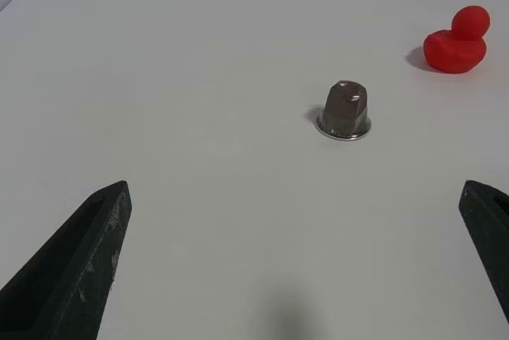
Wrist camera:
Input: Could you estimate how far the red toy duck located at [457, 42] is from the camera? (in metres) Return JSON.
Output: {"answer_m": 0.389}
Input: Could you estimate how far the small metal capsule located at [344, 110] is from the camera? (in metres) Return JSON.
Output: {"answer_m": 0.322}
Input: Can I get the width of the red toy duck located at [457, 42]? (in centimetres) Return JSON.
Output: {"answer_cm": 3.8}
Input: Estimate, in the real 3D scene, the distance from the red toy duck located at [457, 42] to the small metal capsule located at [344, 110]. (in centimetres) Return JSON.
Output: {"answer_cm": 14.8}
